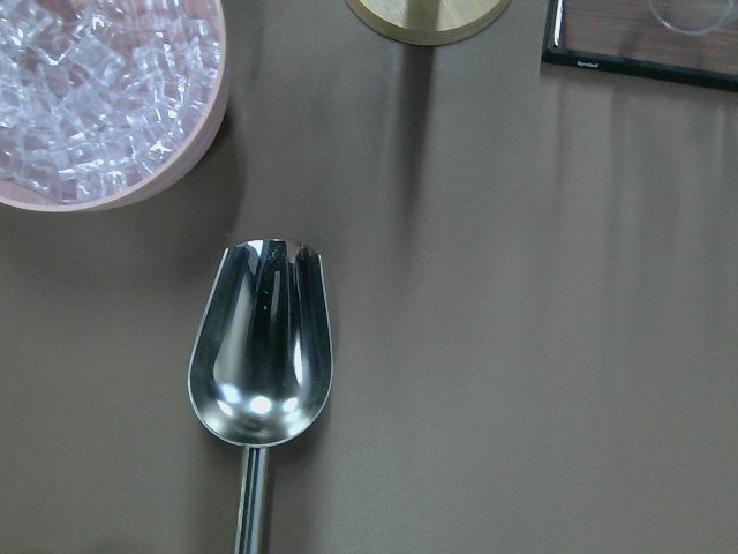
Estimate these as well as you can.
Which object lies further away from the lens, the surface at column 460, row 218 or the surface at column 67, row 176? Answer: surface at column 460, row 218
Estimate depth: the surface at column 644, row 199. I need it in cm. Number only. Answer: 40.4
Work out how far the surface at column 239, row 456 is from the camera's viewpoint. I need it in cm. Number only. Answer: 39.5
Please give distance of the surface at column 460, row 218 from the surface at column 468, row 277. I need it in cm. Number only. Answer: 4.5
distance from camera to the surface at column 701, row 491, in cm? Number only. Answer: 38.8
